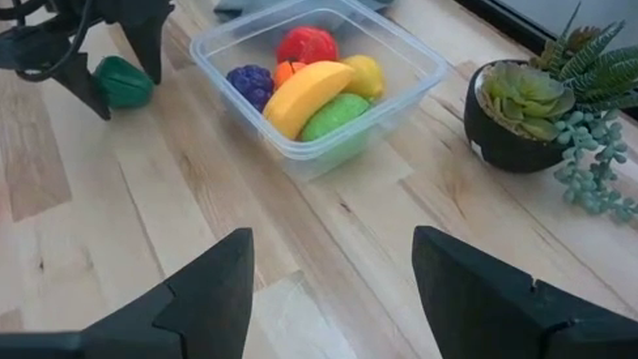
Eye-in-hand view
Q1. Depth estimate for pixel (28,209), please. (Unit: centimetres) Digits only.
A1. 33

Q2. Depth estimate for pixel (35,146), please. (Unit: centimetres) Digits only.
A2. 37

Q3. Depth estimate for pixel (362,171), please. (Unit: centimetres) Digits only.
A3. 37

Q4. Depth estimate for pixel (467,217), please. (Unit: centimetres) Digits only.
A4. 35

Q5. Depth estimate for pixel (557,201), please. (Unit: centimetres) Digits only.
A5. 36

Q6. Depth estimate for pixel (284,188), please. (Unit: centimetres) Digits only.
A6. 36

